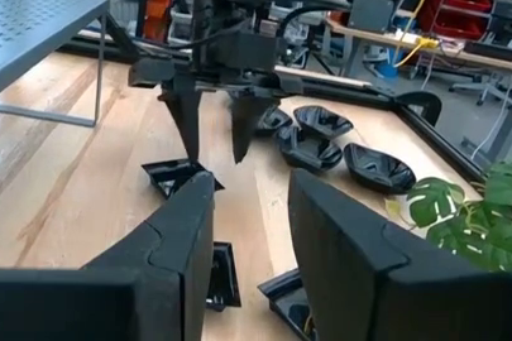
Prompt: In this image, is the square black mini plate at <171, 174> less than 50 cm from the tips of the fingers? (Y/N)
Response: Y.

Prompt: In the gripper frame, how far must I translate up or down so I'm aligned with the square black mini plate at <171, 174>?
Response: 14.4 cm down.

